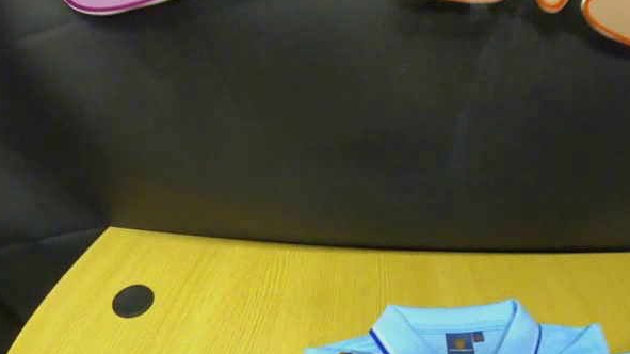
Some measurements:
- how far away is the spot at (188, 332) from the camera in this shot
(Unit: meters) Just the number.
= 0.273
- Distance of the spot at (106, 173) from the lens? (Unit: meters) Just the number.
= 0.351
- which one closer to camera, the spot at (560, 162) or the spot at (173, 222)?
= spot at (560, 162)
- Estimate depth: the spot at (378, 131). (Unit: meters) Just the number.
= 0.299
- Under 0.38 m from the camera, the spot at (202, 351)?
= yes
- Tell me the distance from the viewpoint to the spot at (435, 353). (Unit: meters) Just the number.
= 0.229
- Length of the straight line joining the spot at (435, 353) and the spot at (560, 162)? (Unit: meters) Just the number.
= 0.243
